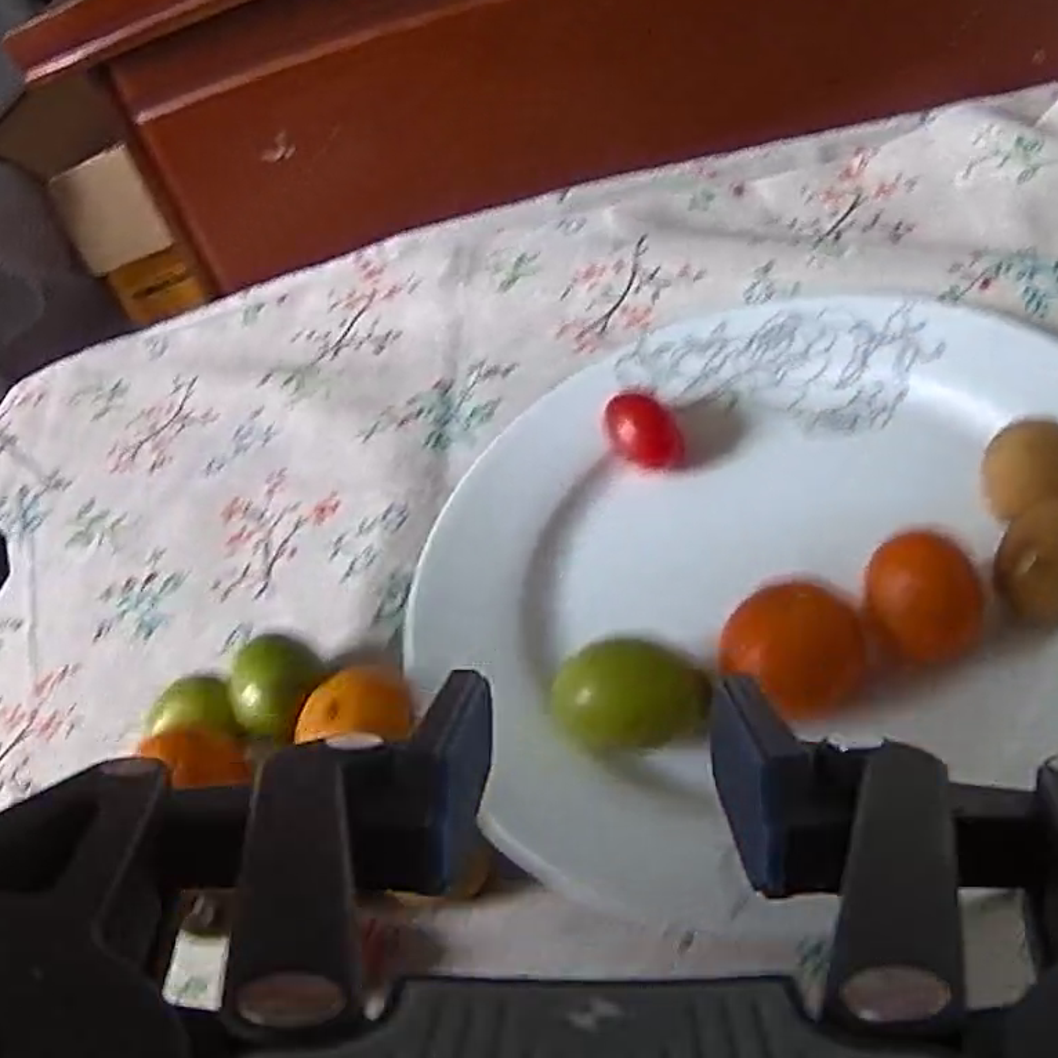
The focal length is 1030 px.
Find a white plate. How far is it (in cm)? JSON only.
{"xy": [839, 427], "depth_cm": 29.4}
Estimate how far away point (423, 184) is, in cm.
42.4
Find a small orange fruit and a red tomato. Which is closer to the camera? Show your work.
Small orange fruit: at (923, 595), depth ≈ 21.5 cm
Red tomato: at (640, 427), depth ≈ 29.2 cm
Depths: 21.5 < 29.2
Answer: small orange fruit
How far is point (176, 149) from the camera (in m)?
0.411
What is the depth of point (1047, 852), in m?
0.076
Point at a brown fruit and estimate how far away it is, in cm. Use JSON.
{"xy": [1054, 558], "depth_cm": 21.4}
